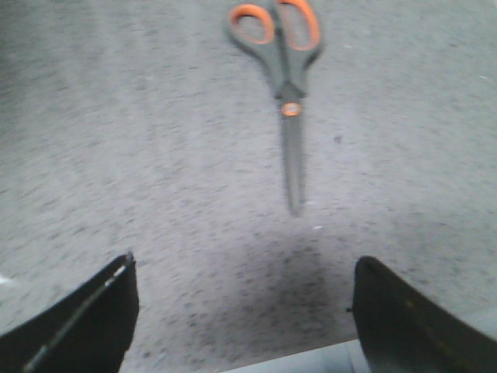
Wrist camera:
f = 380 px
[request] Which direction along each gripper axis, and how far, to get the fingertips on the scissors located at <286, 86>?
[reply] Right: 3.0 centimeters, then up: 3.4 centimeters, then forward: 20.0 centimeters
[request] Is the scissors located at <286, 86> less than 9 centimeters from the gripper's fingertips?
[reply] No
